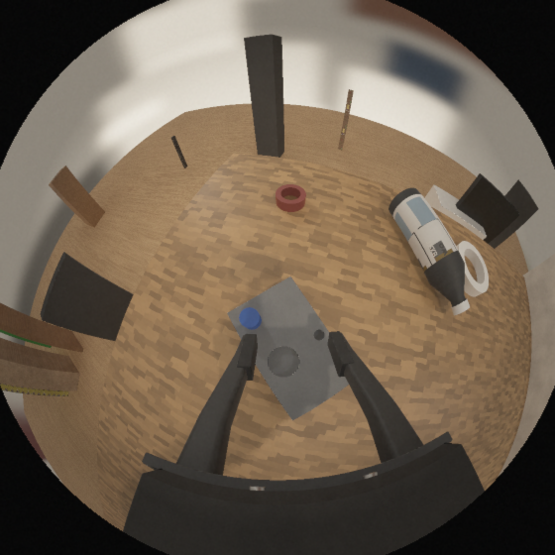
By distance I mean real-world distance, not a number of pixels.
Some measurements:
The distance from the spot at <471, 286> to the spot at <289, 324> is 13 inches.
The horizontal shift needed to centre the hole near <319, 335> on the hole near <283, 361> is 2 inches.
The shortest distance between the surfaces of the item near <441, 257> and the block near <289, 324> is 7 inches.
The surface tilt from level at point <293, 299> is 0 degrees.
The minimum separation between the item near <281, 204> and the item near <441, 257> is 6 inches.
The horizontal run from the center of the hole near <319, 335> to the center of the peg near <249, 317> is 3 inches.
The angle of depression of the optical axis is 67 degrees.
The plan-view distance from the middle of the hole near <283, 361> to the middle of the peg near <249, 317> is 2 inches.
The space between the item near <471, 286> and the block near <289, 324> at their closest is 11 inches.
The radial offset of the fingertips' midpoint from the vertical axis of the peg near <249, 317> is 2 inches.
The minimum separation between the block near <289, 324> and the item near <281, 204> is 5 inches.
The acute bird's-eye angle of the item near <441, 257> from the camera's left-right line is 76 degrees.
